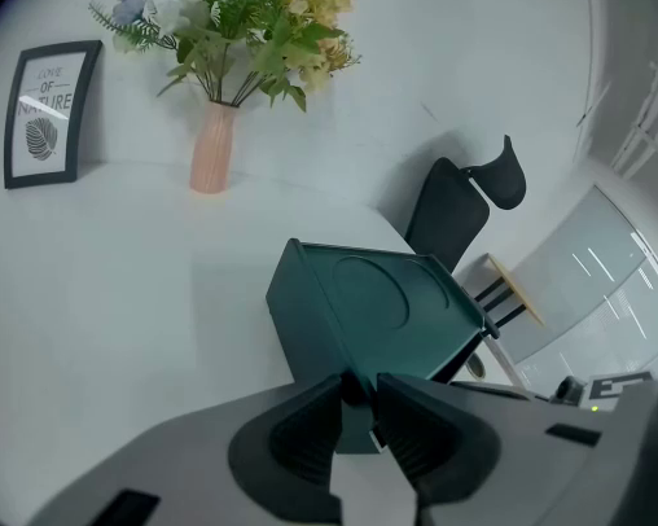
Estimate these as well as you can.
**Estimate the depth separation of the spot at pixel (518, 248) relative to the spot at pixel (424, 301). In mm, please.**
About 1549 mm

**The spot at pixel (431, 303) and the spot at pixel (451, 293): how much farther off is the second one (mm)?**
About 47 mm

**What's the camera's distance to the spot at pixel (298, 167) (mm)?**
About 407 mm

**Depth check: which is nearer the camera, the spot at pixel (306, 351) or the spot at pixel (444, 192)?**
The spot at pixel (306, 351)

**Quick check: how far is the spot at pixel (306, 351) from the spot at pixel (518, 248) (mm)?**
About 2811 mm

